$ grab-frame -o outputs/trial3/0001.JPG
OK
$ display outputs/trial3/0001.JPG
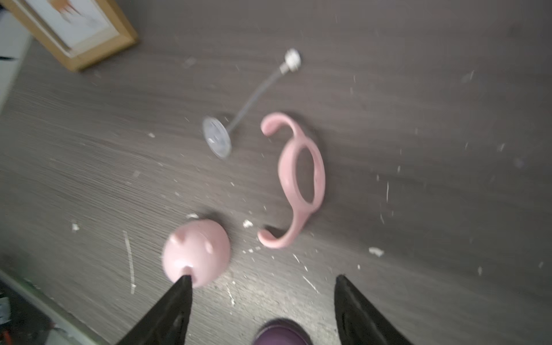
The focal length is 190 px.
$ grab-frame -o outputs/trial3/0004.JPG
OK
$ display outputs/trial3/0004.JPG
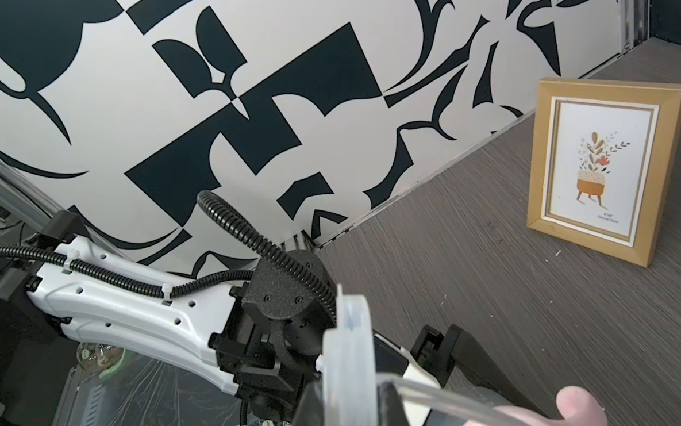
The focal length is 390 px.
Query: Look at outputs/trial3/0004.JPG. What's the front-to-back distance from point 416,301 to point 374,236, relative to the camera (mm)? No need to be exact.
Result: 120 mm.
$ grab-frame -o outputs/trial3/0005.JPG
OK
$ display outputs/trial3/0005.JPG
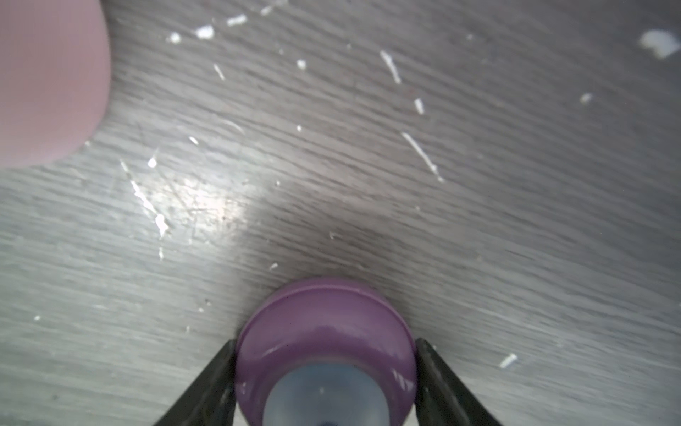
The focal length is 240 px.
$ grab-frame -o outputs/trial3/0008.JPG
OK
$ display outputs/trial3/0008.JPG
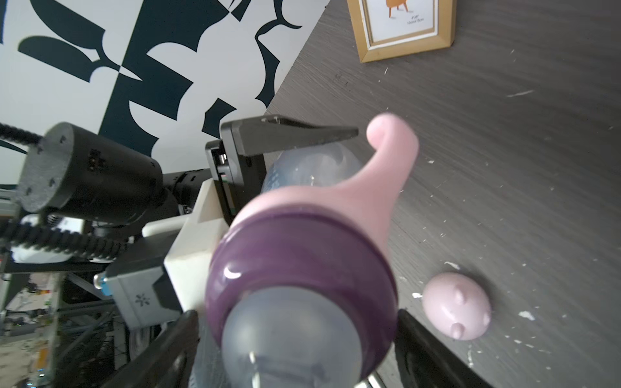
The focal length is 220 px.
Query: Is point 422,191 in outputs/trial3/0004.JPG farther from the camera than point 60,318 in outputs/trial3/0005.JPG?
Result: Yes.
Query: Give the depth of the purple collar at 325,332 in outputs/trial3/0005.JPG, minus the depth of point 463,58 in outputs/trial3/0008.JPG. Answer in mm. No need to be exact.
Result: -240 mm.
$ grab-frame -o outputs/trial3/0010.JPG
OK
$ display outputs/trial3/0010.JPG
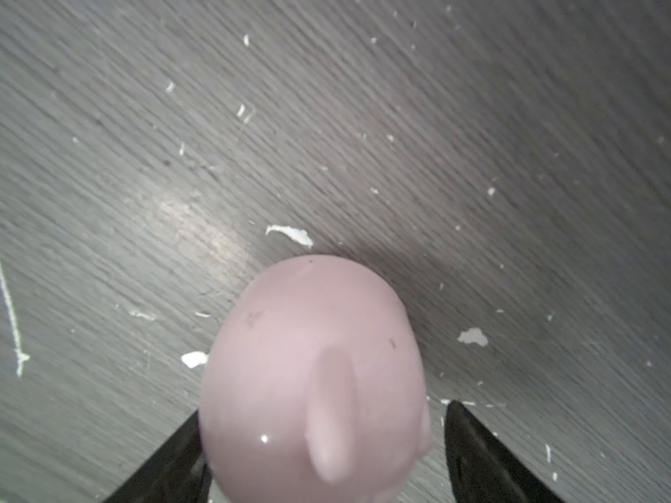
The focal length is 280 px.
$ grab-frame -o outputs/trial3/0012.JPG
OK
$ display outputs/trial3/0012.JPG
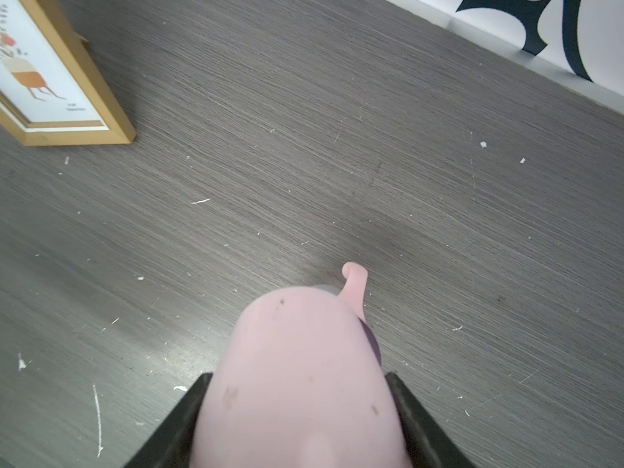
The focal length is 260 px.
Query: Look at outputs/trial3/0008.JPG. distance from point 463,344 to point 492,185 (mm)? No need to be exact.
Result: 185 mm.
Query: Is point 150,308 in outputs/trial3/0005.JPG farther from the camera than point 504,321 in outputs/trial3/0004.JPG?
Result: No.
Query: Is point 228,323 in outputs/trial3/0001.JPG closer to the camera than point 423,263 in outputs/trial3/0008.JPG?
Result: Yes.
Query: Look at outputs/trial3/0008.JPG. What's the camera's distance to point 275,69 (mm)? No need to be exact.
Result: 601 mm.
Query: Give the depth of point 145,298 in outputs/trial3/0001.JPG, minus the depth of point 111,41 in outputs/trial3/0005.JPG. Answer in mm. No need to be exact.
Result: 190 mm.
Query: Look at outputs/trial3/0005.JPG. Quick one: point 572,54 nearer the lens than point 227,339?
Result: Yes.
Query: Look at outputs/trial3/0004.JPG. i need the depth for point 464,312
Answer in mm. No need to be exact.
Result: 529 mm.
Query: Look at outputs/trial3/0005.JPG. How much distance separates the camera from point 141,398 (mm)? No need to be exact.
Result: 104 mm.
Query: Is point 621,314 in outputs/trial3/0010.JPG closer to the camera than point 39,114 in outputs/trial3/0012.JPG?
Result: Yes.
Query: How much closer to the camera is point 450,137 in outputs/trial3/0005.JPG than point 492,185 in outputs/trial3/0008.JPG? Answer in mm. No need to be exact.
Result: 196 mm.
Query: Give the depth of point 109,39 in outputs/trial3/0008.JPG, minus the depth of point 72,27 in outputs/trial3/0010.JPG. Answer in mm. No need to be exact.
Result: 320 mm.
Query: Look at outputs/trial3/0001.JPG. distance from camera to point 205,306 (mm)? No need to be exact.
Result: 231 mm.
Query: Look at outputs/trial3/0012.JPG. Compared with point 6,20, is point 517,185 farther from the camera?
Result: Yes.
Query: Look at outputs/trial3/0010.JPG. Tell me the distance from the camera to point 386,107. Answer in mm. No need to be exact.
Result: 84 mm.
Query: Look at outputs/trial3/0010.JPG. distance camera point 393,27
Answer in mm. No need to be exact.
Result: 78 mm.
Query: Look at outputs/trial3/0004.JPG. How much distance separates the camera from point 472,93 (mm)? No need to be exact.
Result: 698 mm.
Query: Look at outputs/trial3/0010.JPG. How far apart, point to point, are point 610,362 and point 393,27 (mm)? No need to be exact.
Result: 132 mm.
